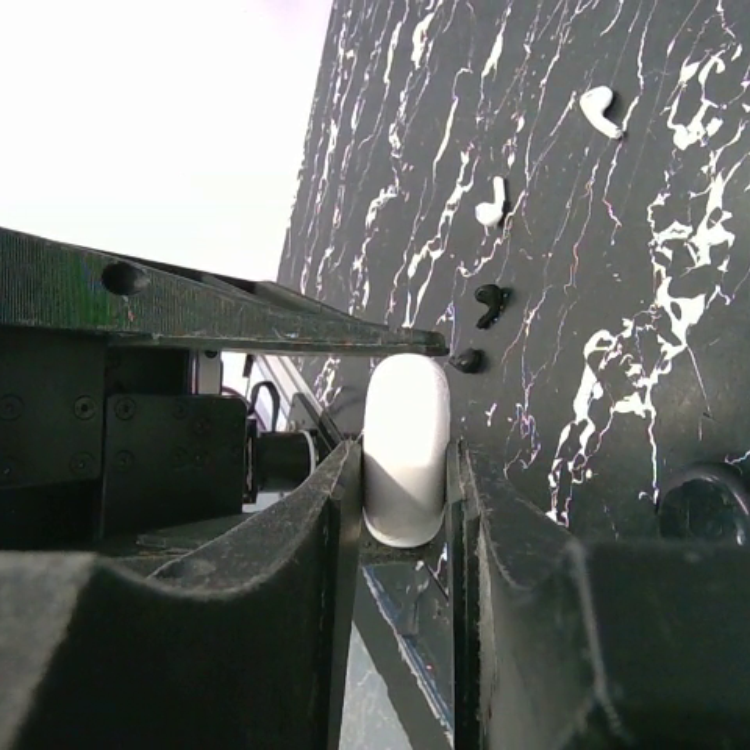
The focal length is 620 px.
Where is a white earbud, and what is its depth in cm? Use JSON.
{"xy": [594, 102], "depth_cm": 32.0}
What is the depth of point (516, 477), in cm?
36.9
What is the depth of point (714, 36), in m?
0.27
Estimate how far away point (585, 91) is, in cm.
34.0
